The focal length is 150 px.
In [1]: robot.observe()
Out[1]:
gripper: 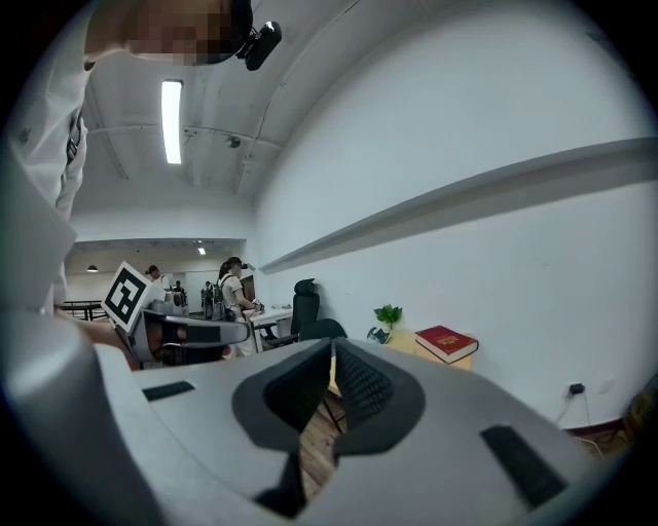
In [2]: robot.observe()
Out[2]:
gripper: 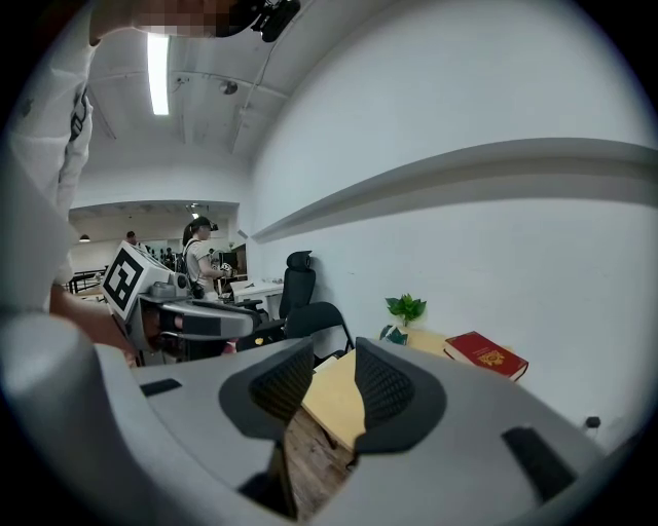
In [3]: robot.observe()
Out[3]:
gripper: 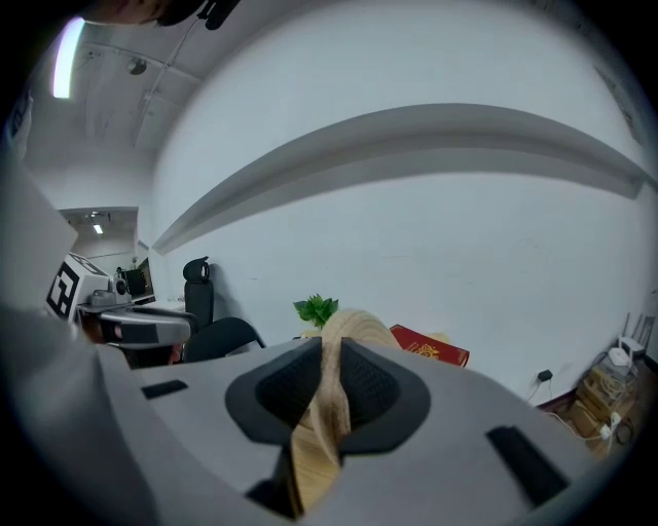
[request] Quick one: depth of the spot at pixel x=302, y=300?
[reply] 71 cm.
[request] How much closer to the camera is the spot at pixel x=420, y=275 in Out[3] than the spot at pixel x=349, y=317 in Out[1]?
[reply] 81 cm.
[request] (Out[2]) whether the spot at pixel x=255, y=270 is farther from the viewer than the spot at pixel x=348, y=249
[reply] Yep.
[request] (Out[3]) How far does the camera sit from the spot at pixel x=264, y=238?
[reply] 75 cm.
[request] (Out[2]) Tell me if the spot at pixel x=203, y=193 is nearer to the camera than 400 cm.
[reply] Yep.
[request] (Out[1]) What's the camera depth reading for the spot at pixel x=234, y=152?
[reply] 193 cm.
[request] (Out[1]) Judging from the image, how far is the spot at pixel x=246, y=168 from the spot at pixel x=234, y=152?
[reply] 36 cm.
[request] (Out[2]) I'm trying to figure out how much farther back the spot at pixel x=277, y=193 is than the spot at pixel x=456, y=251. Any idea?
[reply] 98 cm.
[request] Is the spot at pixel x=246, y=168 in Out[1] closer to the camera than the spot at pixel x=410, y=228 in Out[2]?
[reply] Nope.
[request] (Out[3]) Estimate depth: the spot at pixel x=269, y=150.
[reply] 48 cm.
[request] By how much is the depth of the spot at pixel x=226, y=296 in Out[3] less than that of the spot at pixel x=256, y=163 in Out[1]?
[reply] 127 cm.
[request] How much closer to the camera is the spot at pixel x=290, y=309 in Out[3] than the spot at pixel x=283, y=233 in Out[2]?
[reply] 110 cm.
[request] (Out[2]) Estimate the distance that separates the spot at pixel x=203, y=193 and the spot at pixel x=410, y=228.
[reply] 311 cm.
